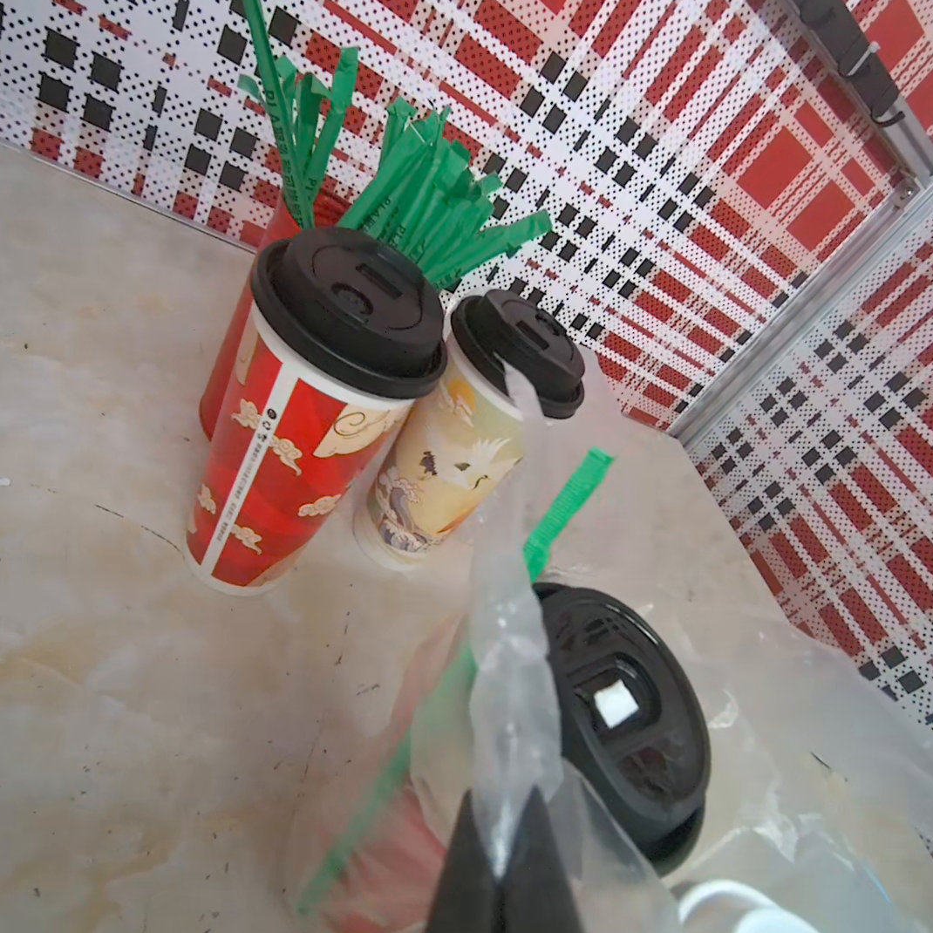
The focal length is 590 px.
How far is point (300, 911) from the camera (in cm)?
25.4
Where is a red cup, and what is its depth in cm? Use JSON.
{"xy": [340, 354], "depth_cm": 22.8}
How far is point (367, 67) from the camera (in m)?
0.533
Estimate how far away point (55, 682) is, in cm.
25.5
